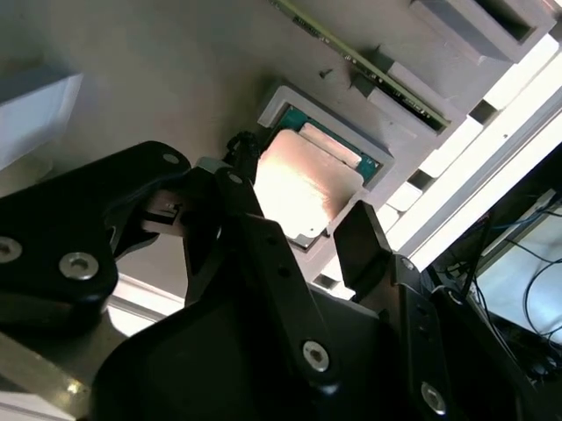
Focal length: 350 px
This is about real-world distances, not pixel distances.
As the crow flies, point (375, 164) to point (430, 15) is 6 centimeters.
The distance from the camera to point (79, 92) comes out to 14 centimeters.
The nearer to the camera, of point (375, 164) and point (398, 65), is point (398, 65).
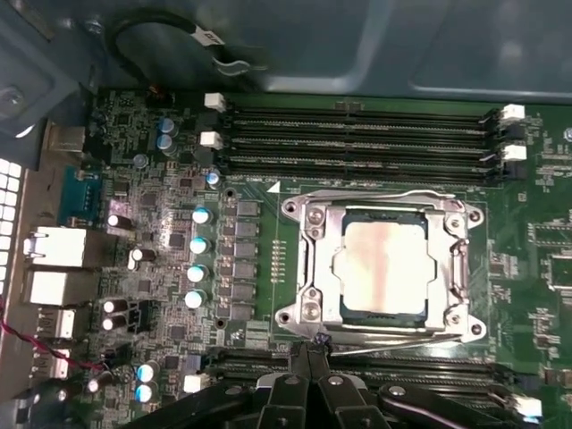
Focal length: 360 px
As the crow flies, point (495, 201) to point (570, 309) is 6 centimeters.
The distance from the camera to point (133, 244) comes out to 19 centimeters.
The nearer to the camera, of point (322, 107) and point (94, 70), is point (94, 70).
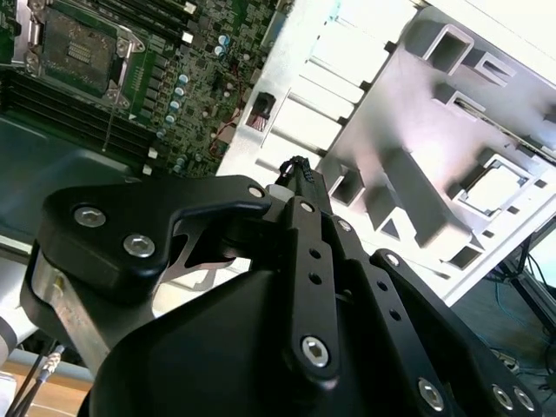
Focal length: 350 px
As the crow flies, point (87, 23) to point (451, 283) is 51 centimeters.
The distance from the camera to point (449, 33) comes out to 27 centimeters.
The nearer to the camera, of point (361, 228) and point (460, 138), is point (460, 138).
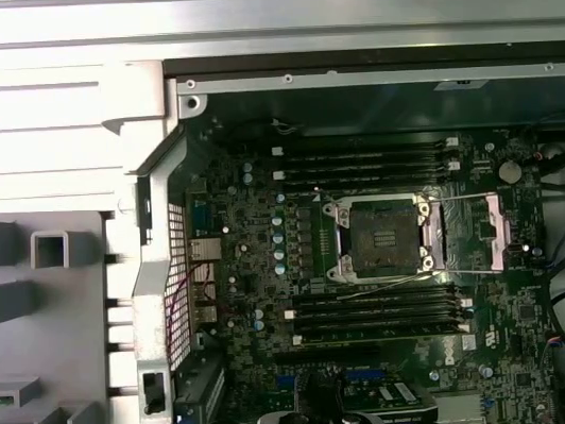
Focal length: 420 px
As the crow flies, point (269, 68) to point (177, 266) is 14 centimeters.
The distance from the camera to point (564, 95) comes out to 26 centimeters.
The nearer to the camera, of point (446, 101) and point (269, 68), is point (269, 68).
